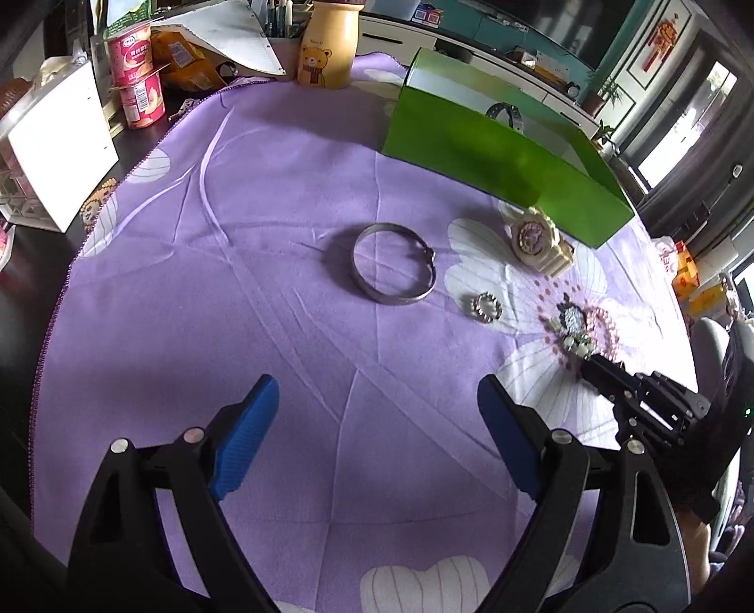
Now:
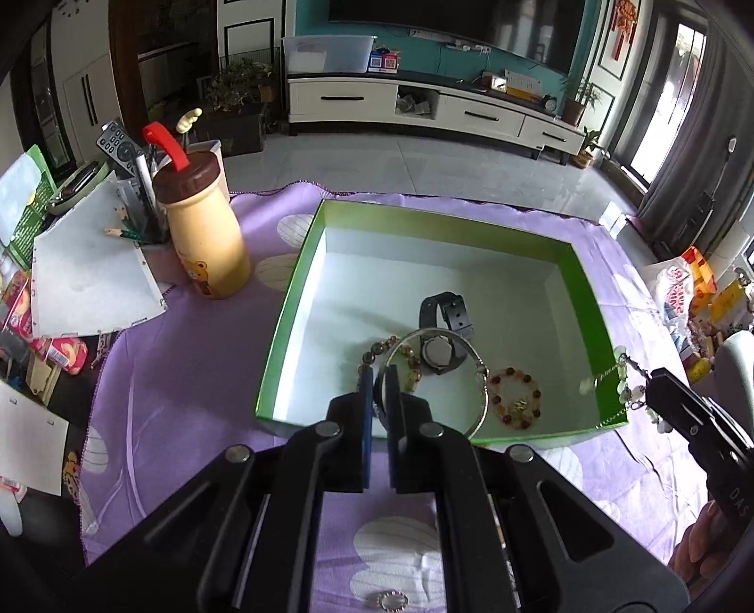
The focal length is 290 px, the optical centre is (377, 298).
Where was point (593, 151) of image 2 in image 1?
[604, 144]
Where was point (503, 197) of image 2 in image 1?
hidden
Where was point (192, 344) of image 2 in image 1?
[297, 102]
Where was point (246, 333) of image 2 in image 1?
[348, 104]
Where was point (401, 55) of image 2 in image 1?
[444, 14]
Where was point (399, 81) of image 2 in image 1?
[438, 35]
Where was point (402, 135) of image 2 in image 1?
hidden
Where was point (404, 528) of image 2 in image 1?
[486, 236]
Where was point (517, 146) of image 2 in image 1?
hidden
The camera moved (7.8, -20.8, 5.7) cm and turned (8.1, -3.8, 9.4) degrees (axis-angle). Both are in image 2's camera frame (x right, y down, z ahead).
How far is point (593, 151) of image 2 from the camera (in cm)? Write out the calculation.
In image 1: (604, 144)
Lens distortion: too large to triangulate
Depth ≈ 174.6 cm
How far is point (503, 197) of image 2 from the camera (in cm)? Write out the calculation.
In image 1: hidden, so can't triangulate
Depth ≈ 130.0 cm
